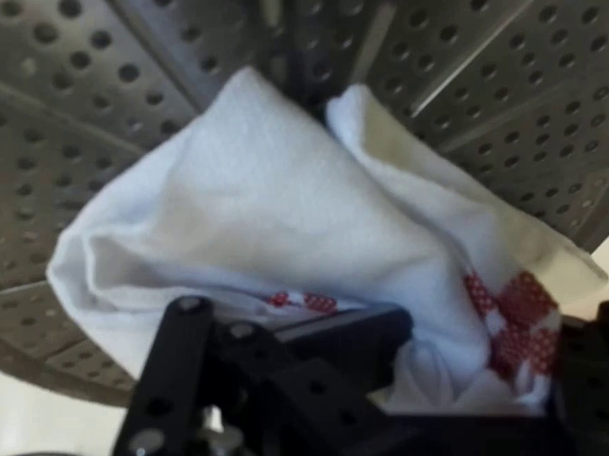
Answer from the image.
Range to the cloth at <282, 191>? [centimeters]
13.0
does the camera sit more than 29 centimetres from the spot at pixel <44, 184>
no
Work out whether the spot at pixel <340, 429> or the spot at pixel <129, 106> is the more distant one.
spot at pixel <129, 106>
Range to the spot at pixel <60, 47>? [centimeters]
10.7
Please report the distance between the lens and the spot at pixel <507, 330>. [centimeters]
12.6
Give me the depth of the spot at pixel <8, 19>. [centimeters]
10.1
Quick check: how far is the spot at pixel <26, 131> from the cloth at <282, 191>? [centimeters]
6.1
